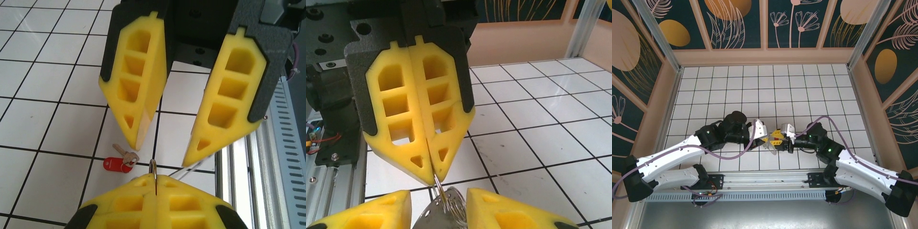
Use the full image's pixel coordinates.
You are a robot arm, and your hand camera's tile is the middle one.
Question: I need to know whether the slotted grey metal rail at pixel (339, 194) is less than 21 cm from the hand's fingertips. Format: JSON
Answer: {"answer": false}

